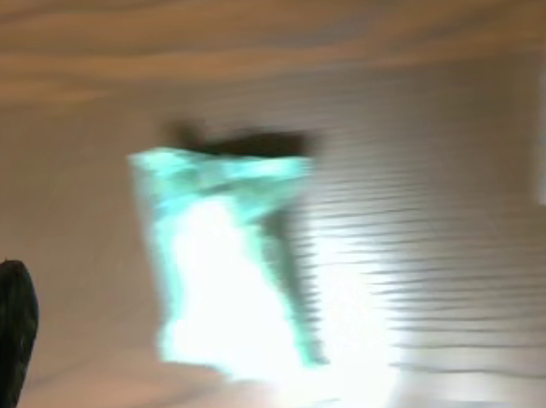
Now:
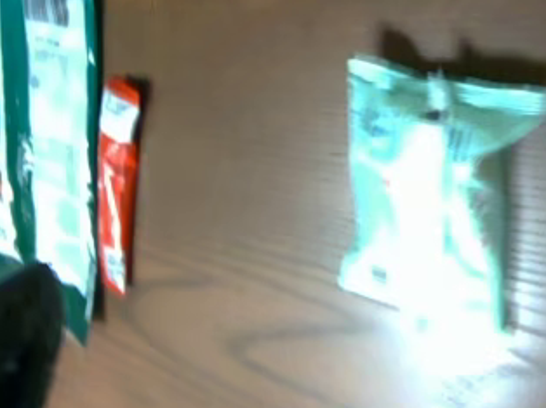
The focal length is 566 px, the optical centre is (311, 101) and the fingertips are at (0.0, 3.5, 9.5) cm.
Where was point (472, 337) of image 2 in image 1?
[289, 378]
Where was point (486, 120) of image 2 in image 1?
[252, 189]
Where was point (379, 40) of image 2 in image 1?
[168, 131]
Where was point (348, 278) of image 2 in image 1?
[164, 350]
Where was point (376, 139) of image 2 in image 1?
[160, 220]
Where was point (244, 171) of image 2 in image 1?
[74, 263]
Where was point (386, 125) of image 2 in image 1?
[172, 206]
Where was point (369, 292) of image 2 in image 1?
[187, 358]
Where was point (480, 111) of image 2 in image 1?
[247, 182]
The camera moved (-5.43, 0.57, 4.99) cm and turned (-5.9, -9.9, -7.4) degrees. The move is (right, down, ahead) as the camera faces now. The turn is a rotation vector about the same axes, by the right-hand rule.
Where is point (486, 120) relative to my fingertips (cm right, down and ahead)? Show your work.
Match in image 1: (252, 189)
Lens distortion: small
Corrected for the turn = (252, 189) rotated by (5.9, 9.9, 7.4) degrees = (343, 128)
Parallax in x = 343 − 486 = -143 px
Pixels from centre = 343 − 311 = 32 px
Depth = (focal length × move right − pixels from centre × move ahead) ÷ parallax = (566 × (-5.43) − 32 × 4.99) ÷ (-143) = (-3073.38 − 159.68) ÷ (-143) = -3233.06 ÷ (-143) = 22.6 cm
Right of the camera = (x − centre x) × depth ÷ focal length = (486 − 311) × 22.6 ÷ 566 = 7.0 cm
Down from the camera = (y − centre y) × depth ÷ focal length = (120 − 101) × 22.6 ÷ 566 = 0.8 cm
Offset = (right, down, depth) − fingertips = (7.0, 0.8, 22.6) − (0.0, 3.5, 9.5) = (7.0, -2.7, 13.1) cm
Is that point where the fingertips would close? no
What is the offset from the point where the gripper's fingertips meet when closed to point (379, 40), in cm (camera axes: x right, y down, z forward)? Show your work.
Match in image 1: (168, 131)
Lens distortion: small
Corrected for the turn = (168, 131) rotated by (5.9, 9.9, 7.4) degrees = (269, 61)
Parallax in x = 269 − 379 = -110 px
Pixels from centre = 269 − 311 = -42 px
Depth = (focal length × move right − pixels from centre × move ahead) ÷ parallax = (566 × (-5.43) − (-42) × 4.99) ÷ (-110) = (-3073.38 − (-209.58)) ÷ (-110) = -2863.8 ÷ (-110) = 26.0 cm
Right of the camera = (x − centre x) × depth ÷ focal length = (379 − 311) × 26.0 ÷ 566 = 3.1 cm
Down from the camera = (y − centre y) × depth ÷ focal length = (40 − 101) × 26.0 ÷ 566 = -2.8 cm
Offset = (right, down, depth) − fingertips = (3.1, -2.8, 26.0) − (0.0, 3.5, 9.5) = (3.1, -6.3, 16.5) cm
Is that point where the fingertips would close? no
